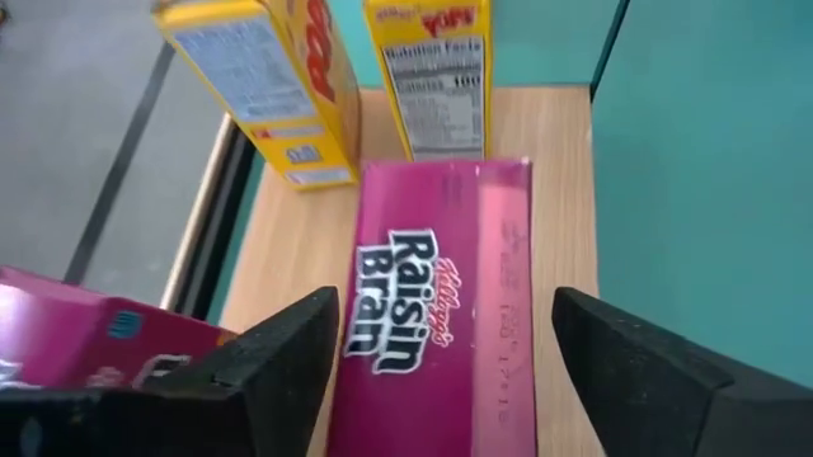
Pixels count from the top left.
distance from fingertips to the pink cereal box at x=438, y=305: 2.5 centimetres
